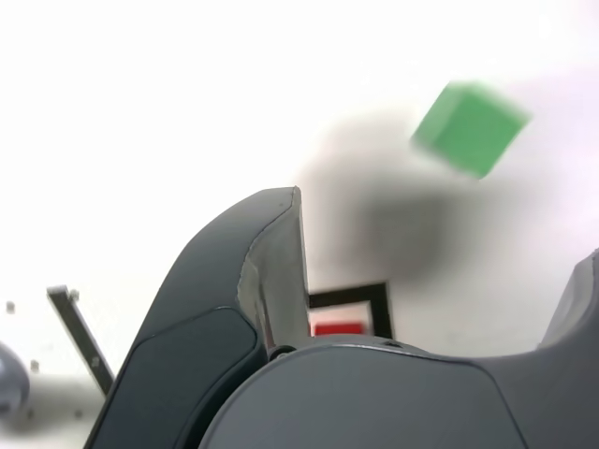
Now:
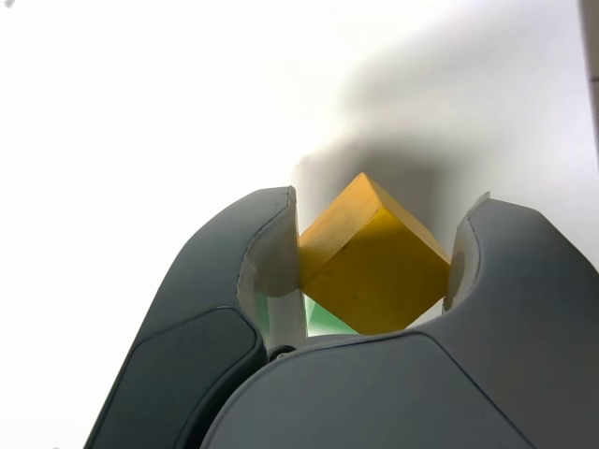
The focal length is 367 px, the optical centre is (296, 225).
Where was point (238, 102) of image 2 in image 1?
out of view
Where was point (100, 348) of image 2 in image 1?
[163, 161]
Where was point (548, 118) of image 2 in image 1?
out of view
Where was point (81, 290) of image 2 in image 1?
[167, 80]
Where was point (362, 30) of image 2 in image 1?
out of view
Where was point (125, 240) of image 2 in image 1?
[239, 26]
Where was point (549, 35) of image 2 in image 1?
out of view
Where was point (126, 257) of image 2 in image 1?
[233, 48]
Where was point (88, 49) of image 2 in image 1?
out of view
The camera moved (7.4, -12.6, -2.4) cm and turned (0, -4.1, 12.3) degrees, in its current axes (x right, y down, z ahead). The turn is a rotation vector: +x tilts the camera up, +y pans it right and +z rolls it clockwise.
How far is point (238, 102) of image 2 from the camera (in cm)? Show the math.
In image 1: out of view, so can't triangulate
Depth by eye: about 21.4 cm
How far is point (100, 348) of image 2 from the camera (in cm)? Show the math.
In image 1: (163, 161)
Lens distortion: small
With the camera's turn undone = (163, 161) rotated by (0, 4.1, -12.3) degrees = (182, 189)
Shift in y = 189 - 348 = -159 px
Pixels from centre = 189 - 225 = -36 px
Depth = (focal length * move down - pixels from centre * move ahead) / shift = (367 * (-12.6) - (-36) * (-2.4)) / (-159) = (-4624.2 - 86.4) / (-159) = -4710.6 / (-159) = 29.6 cm
